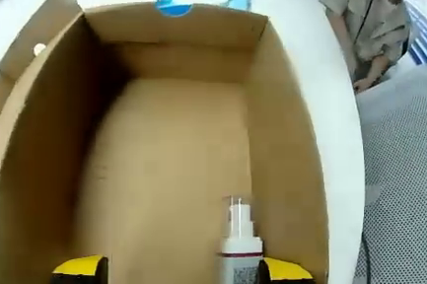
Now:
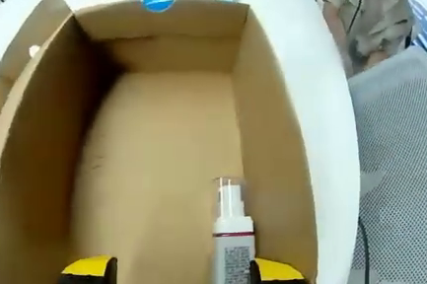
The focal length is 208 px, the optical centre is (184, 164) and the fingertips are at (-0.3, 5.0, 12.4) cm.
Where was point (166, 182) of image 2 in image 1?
[173, 193]
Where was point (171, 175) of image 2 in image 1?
[178, 185]
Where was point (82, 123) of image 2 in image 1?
[88, 127]
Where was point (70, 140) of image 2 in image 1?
[75, 143]
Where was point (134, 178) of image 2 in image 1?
[141, 187]
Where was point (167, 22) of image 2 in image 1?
[180, 28]
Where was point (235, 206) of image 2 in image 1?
[244, 226]
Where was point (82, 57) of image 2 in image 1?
[90, 59]
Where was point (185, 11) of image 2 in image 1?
[204, 18]
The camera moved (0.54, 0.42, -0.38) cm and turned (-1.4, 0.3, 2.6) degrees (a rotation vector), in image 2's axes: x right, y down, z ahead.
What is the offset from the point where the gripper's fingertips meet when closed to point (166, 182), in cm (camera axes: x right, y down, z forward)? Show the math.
In image 1: (173, 193)
Lens distortion: small
Corrected for the turn = (173, 193) rotated by (1.4, -0.3, -2.6) degrees = (173, 188)
Parallax in x = 173 − 166 = 7 px, too small to triangulate
Depth ≈ 16.6 cm
Right of the camera = (x − centre x) × depth ÷ focal length = (166 − 184) × 16.6 ÷ 208 = -1.4 cm
Down from the camera = (y − centre y) × depth ÷ focal length = (182 − 164) × 16.6 ÷ 208 = 1.4 cm
Offset = (right, down, depth) − fingertips = (-1.4, 1.4, 16.6) − (-0.3, 5.0, 12.4) = (-1.1, -3.6, 4.2) cm
If I closed now, would that point be between the fingertips? no
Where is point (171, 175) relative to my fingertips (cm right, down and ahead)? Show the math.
In image 1: (178, 185)
Lens distortion: small
Corrected for the turn = (178, 185) rotated by (1.4, -0.3, -2.6) degrees = (178, 180)
Parallax in x = 178 − 171 = 7 px, too small to triangulate
Depth ≈ 16.8 cm
Right of the camera = (x − centre x) × depth ÷ focal length = (171 − 184) × 16.8 ÷ 208 = -1.1 cm
Down from the camera = (y − centre y) × depth ÷ focal length = (175 − 164) × 16.8 ÷ 208 = 0.9 cm
Offset = (right, down, depth) − fingertips = (-1.1, 0.9, 16.8) − (-0.3, 5.0, 12.4) = (-0.8, -4.1, 4.4) cm
If I closed now, would that point be between the fingertips? no
